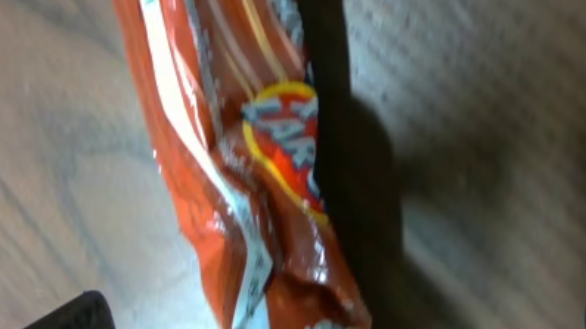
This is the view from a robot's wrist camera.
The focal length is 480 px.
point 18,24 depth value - 15 cm
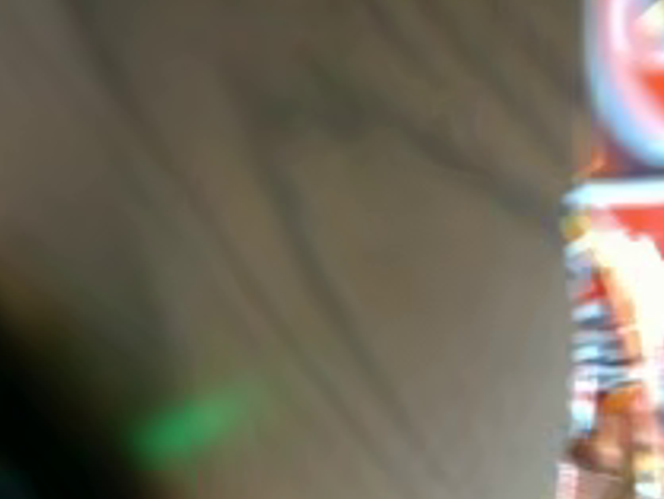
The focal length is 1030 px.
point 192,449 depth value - 30 cm
